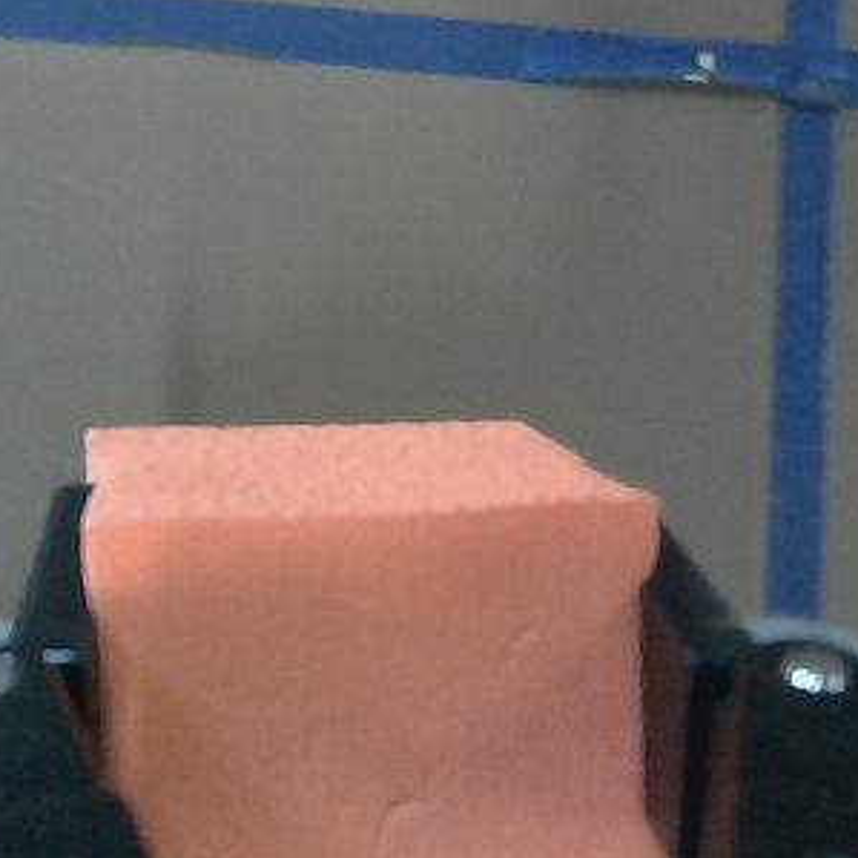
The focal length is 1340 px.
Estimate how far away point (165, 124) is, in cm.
22.4
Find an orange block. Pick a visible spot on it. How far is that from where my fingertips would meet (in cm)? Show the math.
Where the fingertips would meet: pixel (349, 568), depth ≈ 15.9 cm
Orange block: pixel (365, 627), depth ≈ 12.1 cm
Forward = object depth − fingertip depth = 12.1 − 15.9 = -3.8 cm
Right of the fingertips ≈ -0.1 cm
Down from the fingertips ≈ -0.4 cm
Total distance = √(forward² + right² + down²) = √((-3.8)² + (-0.1)² + (-0.4)²) = 3.8 cm
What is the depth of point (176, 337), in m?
0.223
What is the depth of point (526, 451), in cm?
14.7
